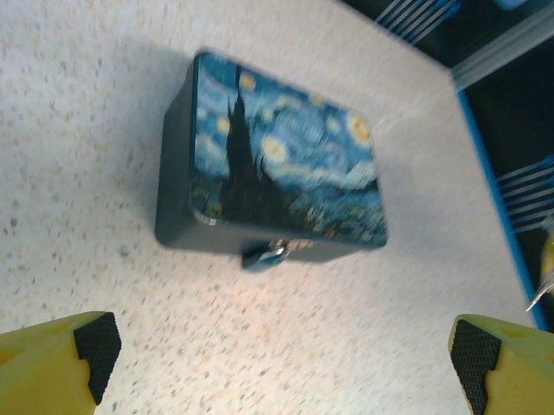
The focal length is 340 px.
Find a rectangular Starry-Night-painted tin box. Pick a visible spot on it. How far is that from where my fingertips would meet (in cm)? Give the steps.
Where the fingertips would meet: pixel (281, 330), depth: about 9.3 cm
Rectangular Starry-Night-painted tin box: pixel (268, 172), depth: about 22.8 cm
Forward = object depth - fingertip depth = 22.8 - 9.3 = 13.5 cm
Right of the fingertips: about -0.7 cm
Down from the fingertips: about -5.8 cm
Straight-line distance = sqrt(forward^2 + right^2 + down^2) = sqrt(13.5^2 + (-0.7)^2 + (-5.8)^2) = 14.7 cm
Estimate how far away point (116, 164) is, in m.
0.246
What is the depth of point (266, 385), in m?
0.255
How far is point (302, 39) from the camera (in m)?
0.443
